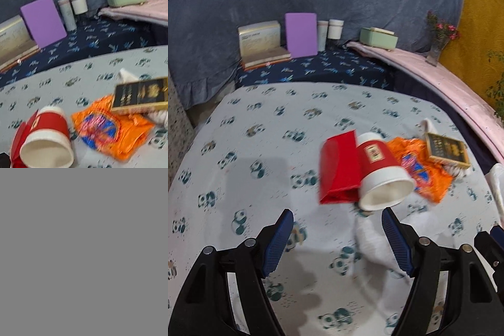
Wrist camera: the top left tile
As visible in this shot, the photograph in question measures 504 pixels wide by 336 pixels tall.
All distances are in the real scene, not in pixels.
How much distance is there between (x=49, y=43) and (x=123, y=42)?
35.5cm

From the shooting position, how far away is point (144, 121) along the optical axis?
9.33 inches

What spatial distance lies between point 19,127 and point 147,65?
293 millimetres

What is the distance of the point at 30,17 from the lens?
2.718ft

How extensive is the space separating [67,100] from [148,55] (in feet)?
0.747

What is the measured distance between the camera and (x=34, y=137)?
213mm

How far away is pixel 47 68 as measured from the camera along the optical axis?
67.2cm

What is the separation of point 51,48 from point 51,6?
0.230 m

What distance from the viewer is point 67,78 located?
17.95 inches

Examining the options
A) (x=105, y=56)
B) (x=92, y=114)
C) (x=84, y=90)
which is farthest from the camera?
(x=105, y=56)

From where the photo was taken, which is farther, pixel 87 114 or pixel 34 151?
pixel 87 114

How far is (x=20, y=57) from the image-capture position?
2.679 ft

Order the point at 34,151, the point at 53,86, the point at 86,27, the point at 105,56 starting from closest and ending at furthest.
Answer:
the point at 34,151
the point at 53,86
the point at 105,56
the point at 86,27

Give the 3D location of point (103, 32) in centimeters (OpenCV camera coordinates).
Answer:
(8.3, -24.2, 82.7)

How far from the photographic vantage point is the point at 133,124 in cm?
24.2

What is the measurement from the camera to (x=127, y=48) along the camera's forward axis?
2.622 ft

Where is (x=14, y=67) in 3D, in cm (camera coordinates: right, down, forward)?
(-30.7, -8.4, 77.9)

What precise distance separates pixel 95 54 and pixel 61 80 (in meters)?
0.317

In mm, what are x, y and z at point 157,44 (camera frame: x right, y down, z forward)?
(346, -210, 845)

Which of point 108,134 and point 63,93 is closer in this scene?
point 108,134

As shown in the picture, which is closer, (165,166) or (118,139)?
(165,166)

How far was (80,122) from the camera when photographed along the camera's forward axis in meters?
0.286

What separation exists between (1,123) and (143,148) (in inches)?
12.91
